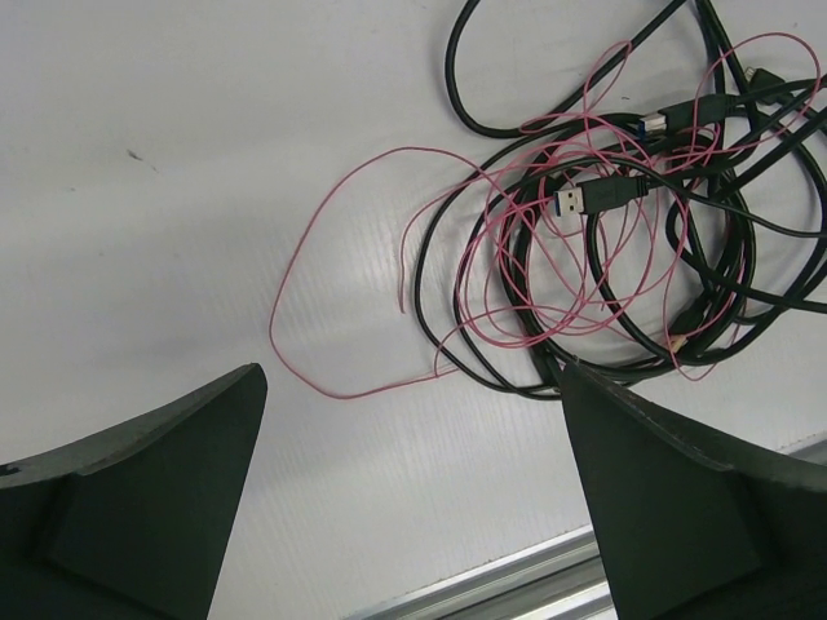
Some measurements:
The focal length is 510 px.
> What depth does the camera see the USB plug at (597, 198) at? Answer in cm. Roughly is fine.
It's roughly 24 centimeters from the lens.
